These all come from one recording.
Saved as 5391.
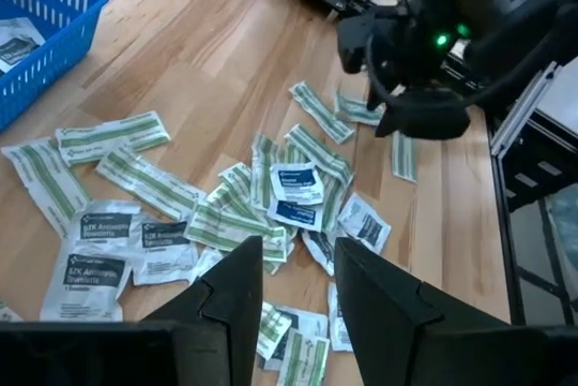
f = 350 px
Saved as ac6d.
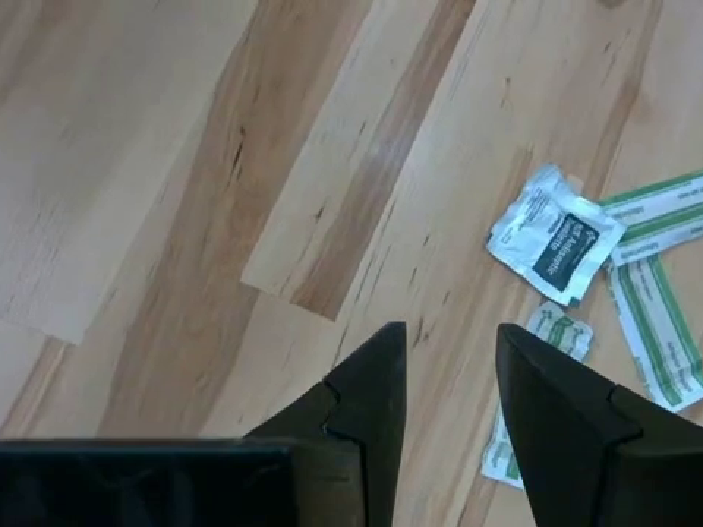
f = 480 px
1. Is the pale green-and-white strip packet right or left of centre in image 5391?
Left.
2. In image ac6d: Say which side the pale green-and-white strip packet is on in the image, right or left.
Right.
